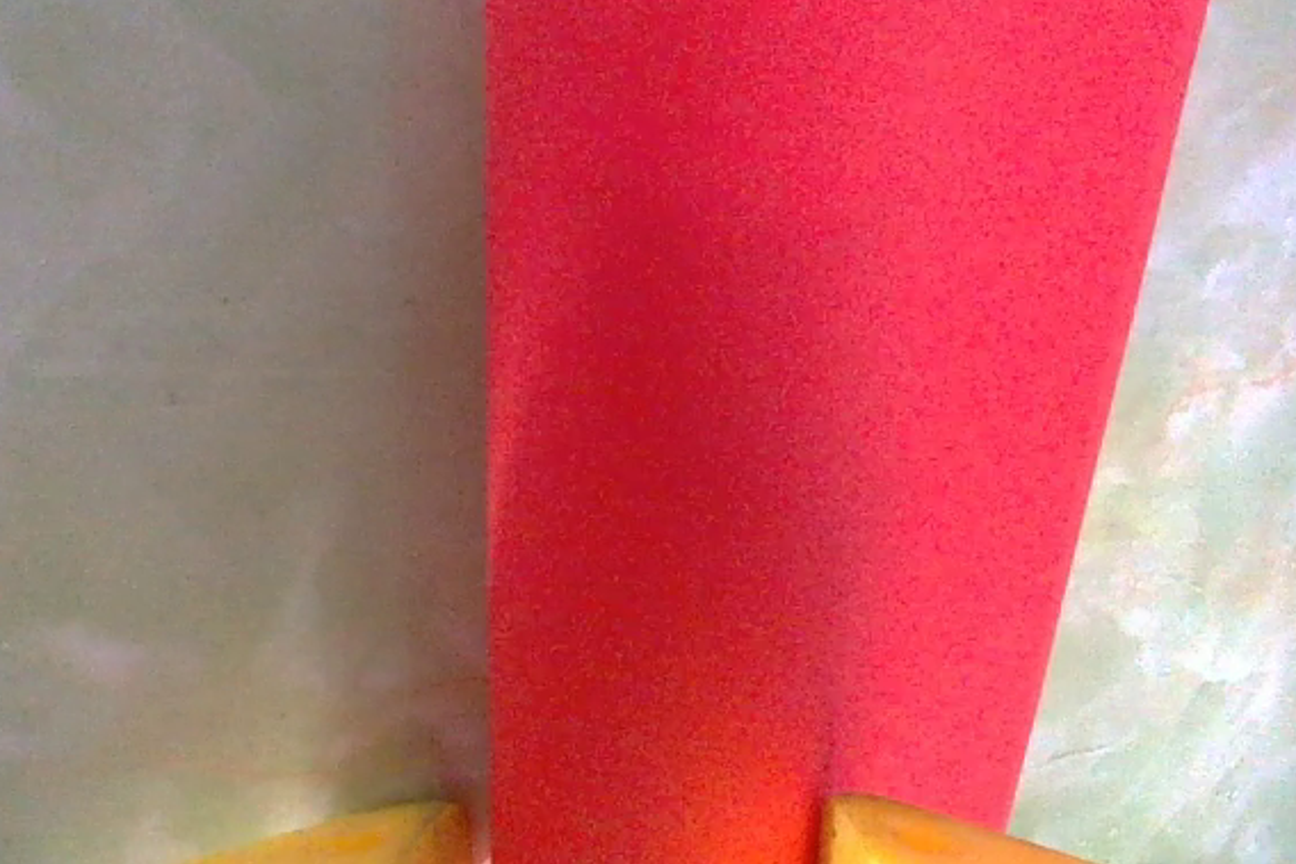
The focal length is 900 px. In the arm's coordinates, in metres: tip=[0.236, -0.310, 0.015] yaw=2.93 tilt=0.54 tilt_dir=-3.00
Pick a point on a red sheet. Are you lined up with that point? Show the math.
Red sheet: at (822, 208)
Where the gripper would land: (633, 783)
Offset right in the image ≈ 0.019 m
Offset up in the image ≈ 0.057 m
Image right, in the arm's axes = (cos(yaw), sin(yaw)) = (cos(2.93), sin(2.93)) = (-0.978, 0.210)
Image up, in the arm's axes = (-sin(yaw), cos(yaw)) = (-0.210, -0.978)
Move = offset right × image right + offset up × image up = 0.019 × (-0.978, 0.210) + 0.057 × (-0.210, -0.978) = (-0.031, -0.052) m
Target = tip + move = (0.236, -0.310) + (-0.031, -0.052) = (0.205, -0.362) m
Distance to move = √((-0.031)² + (-0.052)²) = 0.061 m
Lined up (within 0.02 m)? 0.061 ≥ 0.02, so no
